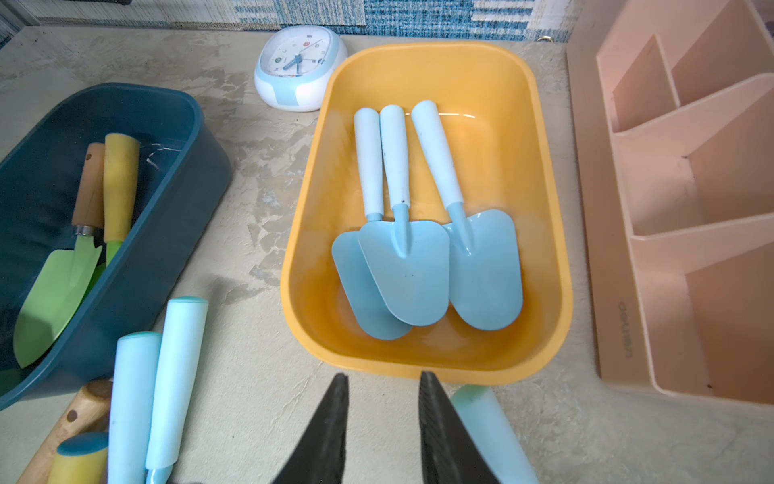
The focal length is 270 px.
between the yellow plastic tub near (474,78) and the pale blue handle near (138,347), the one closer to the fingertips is the pale blue handle.
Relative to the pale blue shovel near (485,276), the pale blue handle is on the left in the image.
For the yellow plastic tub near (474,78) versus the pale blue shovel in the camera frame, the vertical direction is up.
